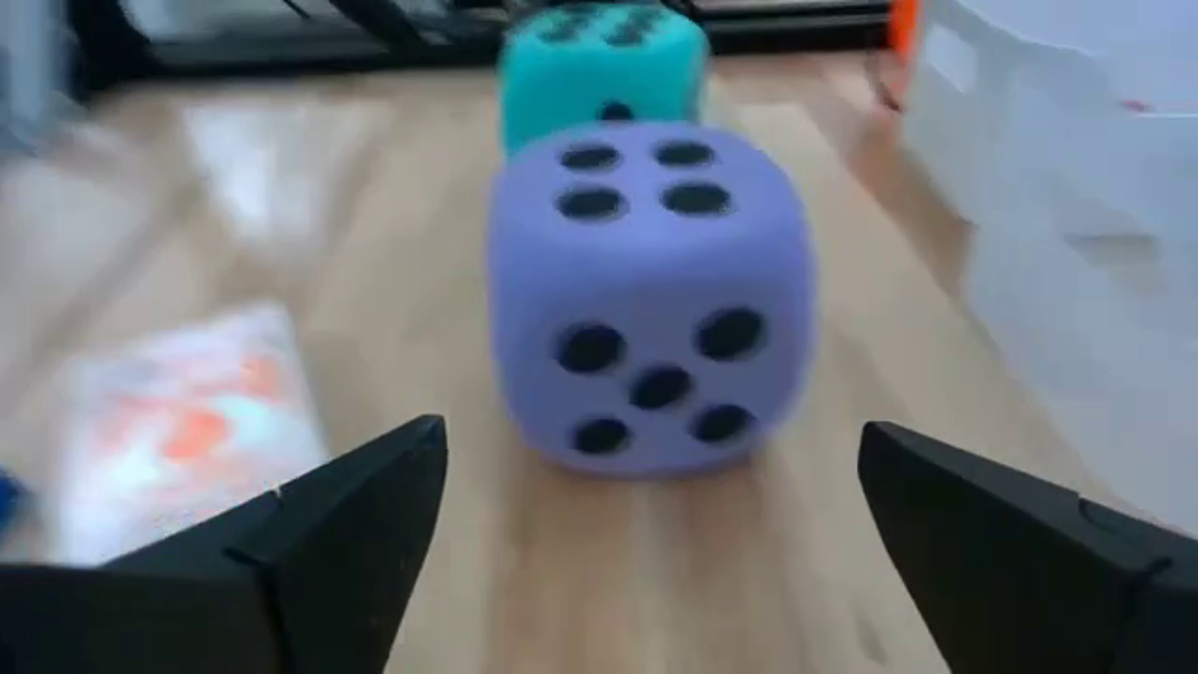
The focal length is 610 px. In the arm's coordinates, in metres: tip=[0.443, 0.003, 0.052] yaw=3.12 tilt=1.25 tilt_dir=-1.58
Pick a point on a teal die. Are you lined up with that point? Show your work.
Teal die: pixel (605, 62)
Going straight down, the gripper lands at: (651, 619)
Offset right in the image: about -0.009 m
Offset up in the image: about 0.176 m
Image right, in the arm's axes = (cos(yaw), sin(yaw)) = (cos(3.12), sin(3.12)) = (-1.000, 0.022)
Image up, in the arm's axes = (-sin(yaw), cos(yaw)) = (-0.022, -1.000)
Move = offset right * image right + offset up * image up = -0.009 * (-1.000, 0.022) + 0.176 * (-0.022, -1.000) = (0.005, -0.176) m
New position = tip + move = (0.443, 0.003) + (0.005, -0.176) = (0.448, -0.173) m
Length of the move = sqrt(0.005^2 + (-0.176)^2) = 0.176 m
Lined up (within 0.02 m)? 0.176 >= 0.02, so no
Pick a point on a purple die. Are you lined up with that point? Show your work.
Purple die: pixel (650, 259)
Going straight down, the gripper lands at: (651, 619)
Offset right in the image: about 0.001 m
Offset up in the image: about 0.043 m
Image right, in the arm's axes = (cos(yaw), sin(yaw)) = (cos(3.12), sin(3.12)) = (-1.000, 0.022)
Image up, in the arm's axes = (-sin(yaw), cos(yaw)) = (-0.022, -1.000)
Move = offset right * image right + offset up * image up = 0.001 * (-1.000, 0.022) + 0.043 * (-0.022, -1.000) = (-0.002, -0.043) m
New position = tip + move = (0.443, 0.003) + (-0.002, -0.043) = (0.441, -0.040) m
Length of the move = sqrt((-0.002)^2 + (-0.043)^2) = 0.043 m
Lined up (within 0.02 m)? 0.043 >= 0.02, so no
